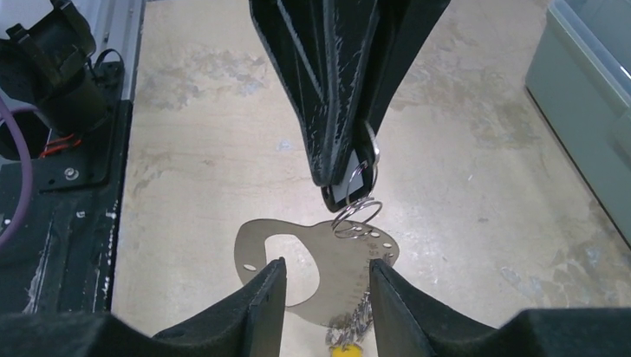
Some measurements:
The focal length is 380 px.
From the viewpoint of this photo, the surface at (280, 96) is 49 cm away.
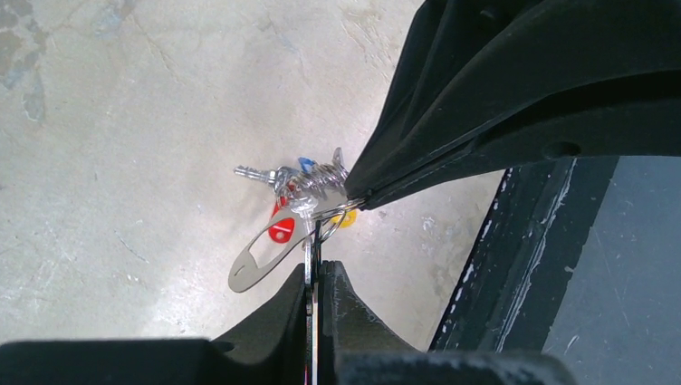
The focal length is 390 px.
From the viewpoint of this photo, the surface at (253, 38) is 32 cm away.
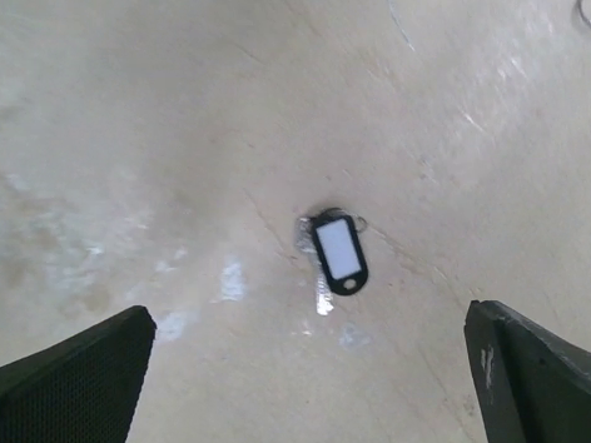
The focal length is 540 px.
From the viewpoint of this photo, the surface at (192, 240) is 26 cm away.
